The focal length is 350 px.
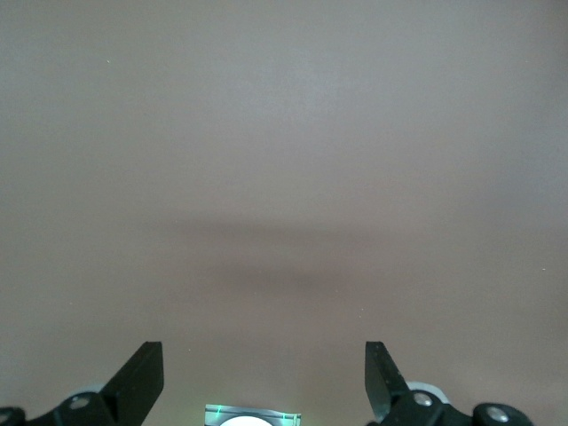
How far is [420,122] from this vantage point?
573mm

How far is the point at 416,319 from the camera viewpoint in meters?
0.649

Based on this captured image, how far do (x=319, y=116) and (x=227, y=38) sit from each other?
0.193 metres

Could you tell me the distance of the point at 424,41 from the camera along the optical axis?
545mm

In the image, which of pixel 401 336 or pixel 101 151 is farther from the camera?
pixel 401 336

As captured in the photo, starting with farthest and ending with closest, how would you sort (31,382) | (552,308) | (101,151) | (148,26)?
(31,382) > (552,308) > (101,151) > (148,26)

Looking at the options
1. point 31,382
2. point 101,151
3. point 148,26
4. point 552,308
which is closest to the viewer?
point 148,26

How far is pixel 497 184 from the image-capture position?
0.594 m

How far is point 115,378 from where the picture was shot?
11.8 centimetres

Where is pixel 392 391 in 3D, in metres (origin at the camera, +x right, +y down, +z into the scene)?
(0.035, 0.058, 0.113)

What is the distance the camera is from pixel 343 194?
0.600 m

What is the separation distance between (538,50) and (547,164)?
7.35 inches

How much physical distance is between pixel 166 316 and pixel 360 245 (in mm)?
390

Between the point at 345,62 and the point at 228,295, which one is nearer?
the point at 345,62

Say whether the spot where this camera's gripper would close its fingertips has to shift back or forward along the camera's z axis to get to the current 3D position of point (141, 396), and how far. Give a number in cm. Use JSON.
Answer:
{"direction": "back", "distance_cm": 3.5}

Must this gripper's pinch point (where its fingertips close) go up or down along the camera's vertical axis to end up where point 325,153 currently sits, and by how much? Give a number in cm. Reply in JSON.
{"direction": "up", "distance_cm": 17.1}

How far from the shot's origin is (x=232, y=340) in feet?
2.177

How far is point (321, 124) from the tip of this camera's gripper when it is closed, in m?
0.470

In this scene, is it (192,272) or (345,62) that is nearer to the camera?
(345,62)

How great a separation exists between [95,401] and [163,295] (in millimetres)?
574

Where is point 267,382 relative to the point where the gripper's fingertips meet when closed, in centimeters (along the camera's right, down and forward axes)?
(-2.8, 26.7, 51.8)

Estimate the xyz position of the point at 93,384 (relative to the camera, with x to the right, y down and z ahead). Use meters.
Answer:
(-0.389, 0.339, 0.687)

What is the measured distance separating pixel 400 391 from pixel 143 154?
1.898 feet

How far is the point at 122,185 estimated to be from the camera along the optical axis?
60.1 centimetres

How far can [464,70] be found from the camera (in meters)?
0.554

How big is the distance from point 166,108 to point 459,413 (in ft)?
1.916

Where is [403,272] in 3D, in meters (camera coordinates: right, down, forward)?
(0.214, 0.103, 0.630)
